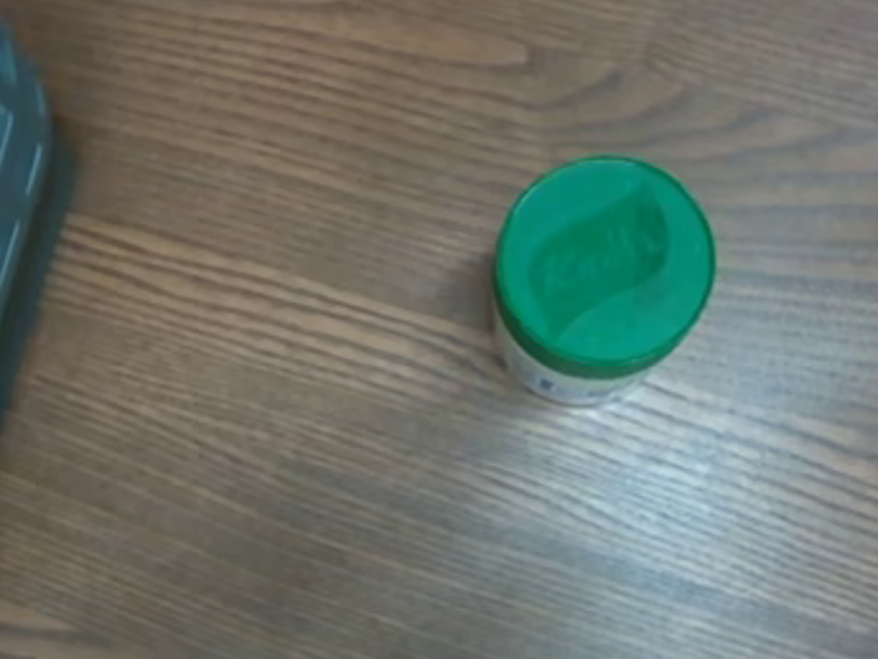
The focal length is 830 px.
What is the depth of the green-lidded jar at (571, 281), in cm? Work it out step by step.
True size: about 6.4 cm
Edges: (494, 281), (713, 281)
Size in the image = 713 - 494 = 219 px
Distance from the camera = focal length * true size / size in the image = 830 * 6.4 / 219 = 24.3 cm
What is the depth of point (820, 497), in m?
0.314
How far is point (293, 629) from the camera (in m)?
0.322
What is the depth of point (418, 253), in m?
0.337
